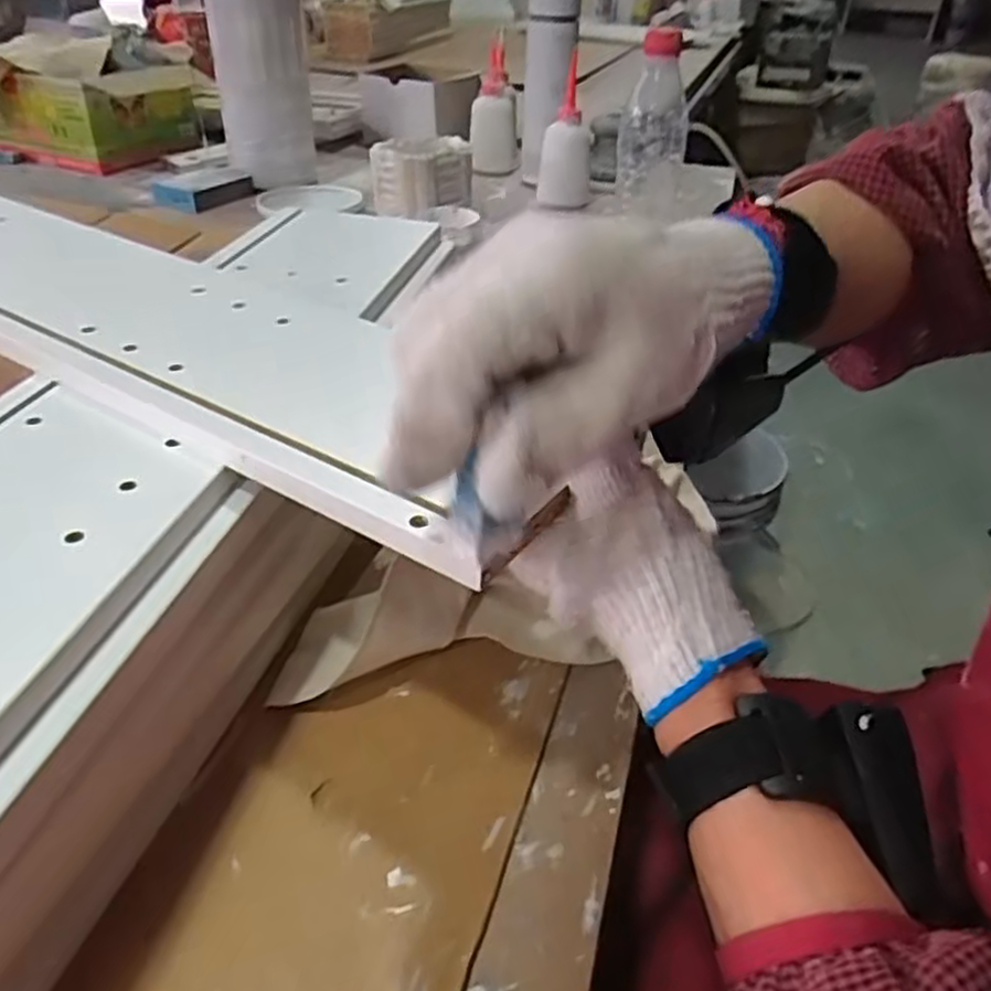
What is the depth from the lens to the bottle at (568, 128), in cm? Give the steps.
Opposite edges: (574, 47), (571, 210)
Physical span across the line of sight ≈ 20.4 cm
Span in the image = √((574 - 571)² + (210 - 47)²) = 163 px
Focal length ≈ 790 px
Distance from the camera = focal length × physical span / span in the image = 790 × 20.4 / 163 = 98.9 cm
